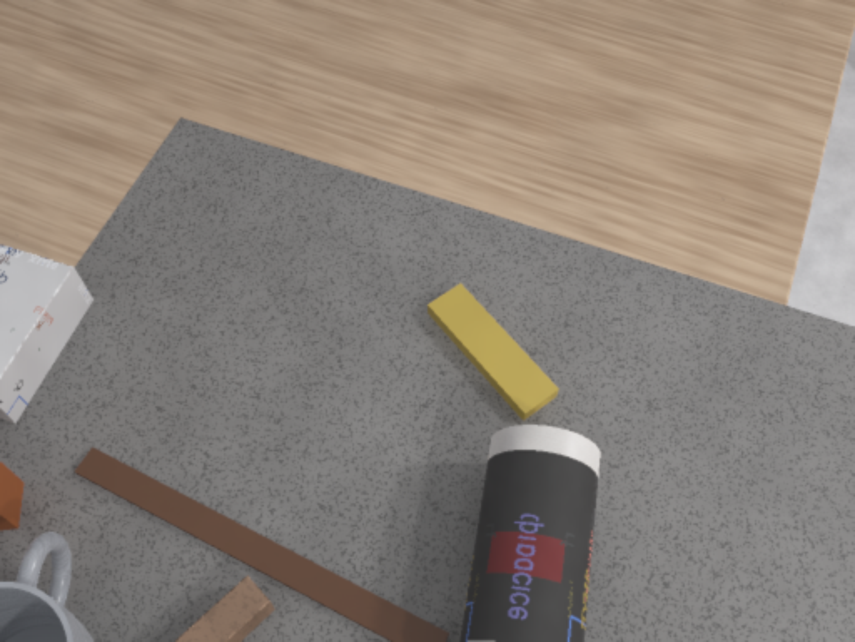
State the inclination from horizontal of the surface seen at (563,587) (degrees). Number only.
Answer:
30
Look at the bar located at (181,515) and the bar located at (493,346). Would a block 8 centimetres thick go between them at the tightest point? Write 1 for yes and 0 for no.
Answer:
1
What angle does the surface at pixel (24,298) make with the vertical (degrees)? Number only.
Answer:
90
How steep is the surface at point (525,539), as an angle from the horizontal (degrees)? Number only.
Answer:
13
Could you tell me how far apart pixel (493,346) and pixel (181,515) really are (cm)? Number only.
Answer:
22
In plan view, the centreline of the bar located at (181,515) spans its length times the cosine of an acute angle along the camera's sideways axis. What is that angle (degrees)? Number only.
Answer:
27
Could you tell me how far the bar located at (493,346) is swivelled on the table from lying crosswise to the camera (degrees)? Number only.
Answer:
52
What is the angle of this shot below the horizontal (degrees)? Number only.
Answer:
60
